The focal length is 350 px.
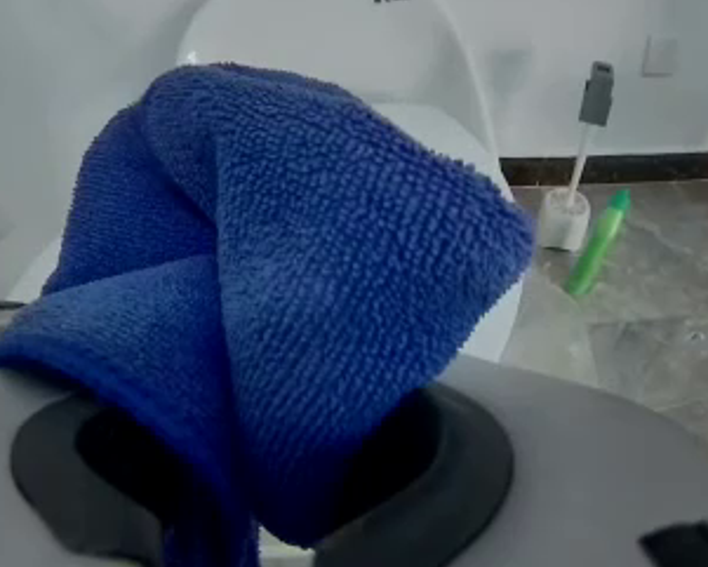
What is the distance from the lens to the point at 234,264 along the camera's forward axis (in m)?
0.082

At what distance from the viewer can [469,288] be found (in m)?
0.078

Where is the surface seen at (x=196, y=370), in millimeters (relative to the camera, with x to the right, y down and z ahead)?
(-34, 21, 77)

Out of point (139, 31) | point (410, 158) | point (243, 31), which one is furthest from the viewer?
point (139, 31)

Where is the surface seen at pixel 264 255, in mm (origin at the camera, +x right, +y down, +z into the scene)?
(-20, -6, 79)

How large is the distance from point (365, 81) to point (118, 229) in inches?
16.28

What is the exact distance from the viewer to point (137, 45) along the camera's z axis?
0.647 metres

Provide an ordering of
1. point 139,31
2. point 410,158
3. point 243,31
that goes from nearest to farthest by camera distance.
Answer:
point 410,158
point 243,31
point 139,31

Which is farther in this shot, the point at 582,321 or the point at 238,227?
the point at 582,321

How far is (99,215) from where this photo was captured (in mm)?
90

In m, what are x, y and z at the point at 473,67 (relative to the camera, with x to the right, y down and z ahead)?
(0.147, -0.229, 0.350)

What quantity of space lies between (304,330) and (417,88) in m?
0.421

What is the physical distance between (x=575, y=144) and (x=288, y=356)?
0.983 m

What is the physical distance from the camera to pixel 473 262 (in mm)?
76

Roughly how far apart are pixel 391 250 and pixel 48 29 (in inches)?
34.28

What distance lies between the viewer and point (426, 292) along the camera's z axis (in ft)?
0.258

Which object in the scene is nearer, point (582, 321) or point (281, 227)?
point (281, 227)

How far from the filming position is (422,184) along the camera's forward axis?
0.240 ft

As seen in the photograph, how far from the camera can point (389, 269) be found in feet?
0.252

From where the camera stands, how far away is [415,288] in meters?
0.078

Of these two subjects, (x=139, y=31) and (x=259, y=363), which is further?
(x=139, y=31)

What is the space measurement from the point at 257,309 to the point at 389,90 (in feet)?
1.396

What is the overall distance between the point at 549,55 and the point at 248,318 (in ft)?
2.820
